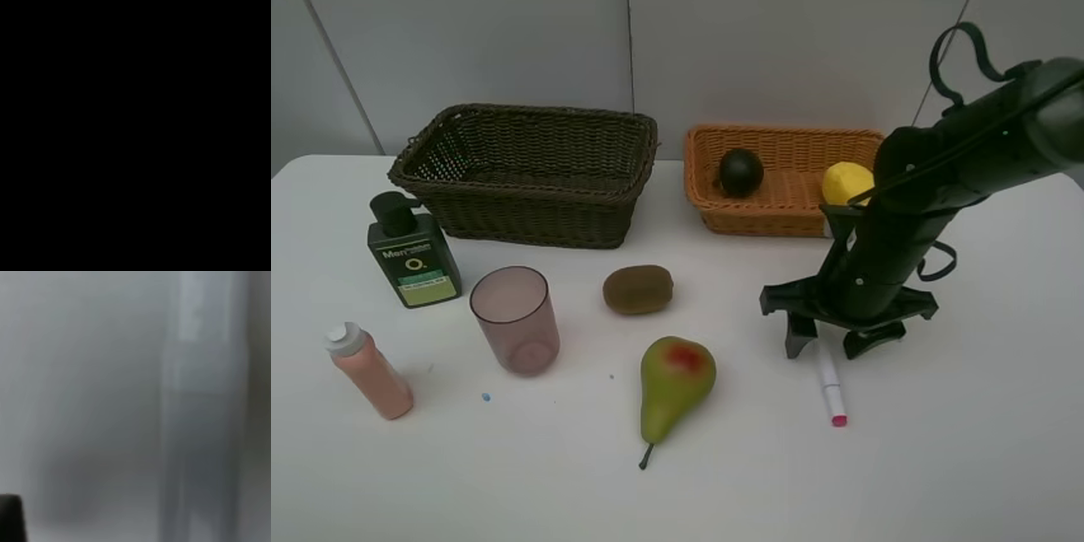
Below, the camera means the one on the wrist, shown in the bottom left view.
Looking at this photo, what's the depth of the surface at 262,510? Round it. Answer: approx. 0.14m
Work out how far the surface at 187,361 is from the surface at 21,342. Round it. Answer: approx. 0.04m
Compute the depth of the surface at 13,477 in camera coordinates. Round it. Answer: approx. 0.14m
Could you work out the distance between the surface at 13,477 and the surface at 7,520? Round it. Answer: approx. 0.03m
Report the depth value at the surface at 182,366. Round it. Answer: approx. 0.12m
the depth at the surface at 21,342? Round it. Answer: approx. 0.13m
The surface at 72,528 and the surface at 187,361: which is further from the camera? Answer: the surface at 72,528
